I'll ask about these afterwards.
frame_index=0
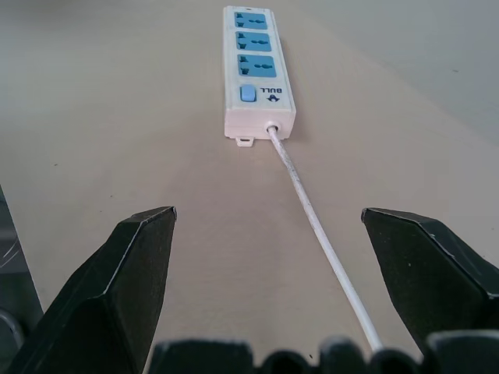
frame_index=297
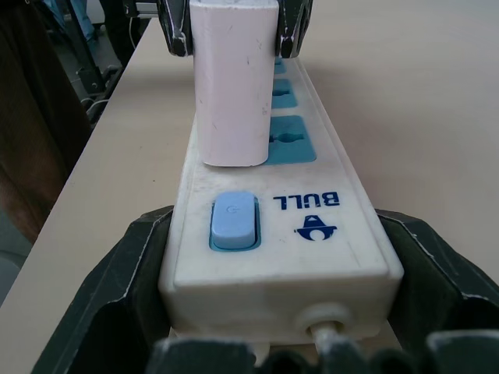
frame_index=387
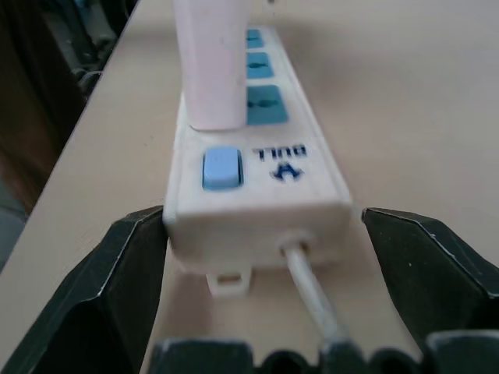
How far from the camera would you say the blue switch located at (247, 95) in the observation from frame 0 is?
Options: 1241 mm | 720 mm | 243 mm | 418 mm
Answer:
243 mm
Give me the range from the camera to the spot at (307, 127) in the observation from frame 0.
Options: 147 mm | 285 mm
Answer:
285 mm
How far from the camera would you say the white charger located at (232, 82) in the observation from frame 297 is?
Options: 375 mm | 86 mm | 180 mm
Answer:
86 mm
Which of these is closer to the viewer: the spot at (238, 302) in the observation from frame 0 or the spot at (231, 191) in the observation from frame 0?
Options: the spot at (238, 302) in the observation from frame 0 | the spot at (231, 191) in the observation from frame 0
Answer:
the spot at (238, 302) in the observation from frame 0
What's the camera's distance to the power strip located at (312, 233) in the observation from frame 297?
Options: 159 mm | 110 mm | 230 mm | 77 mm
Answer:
77 mm
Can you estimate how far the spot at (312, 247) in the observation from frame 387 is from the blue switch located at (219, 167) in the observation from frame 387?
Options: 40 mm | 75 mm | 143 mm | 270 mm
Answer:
40 mm
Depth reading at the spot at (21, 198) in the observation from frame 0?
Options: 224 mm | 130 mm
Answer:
224 mm
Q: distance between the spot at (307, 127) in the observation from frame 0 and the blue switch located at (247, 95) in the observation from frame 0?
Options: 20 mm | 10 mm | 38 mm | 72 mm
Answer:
72 mm
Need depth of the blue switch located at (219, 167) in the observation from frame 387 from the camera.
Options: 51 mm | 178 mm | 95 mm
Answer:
95 mm
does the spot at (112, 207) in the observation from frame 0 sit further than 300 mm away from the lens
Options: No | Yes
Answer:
No
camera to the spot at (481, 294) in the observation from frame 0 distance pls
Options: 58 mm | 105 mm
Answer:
58 mm
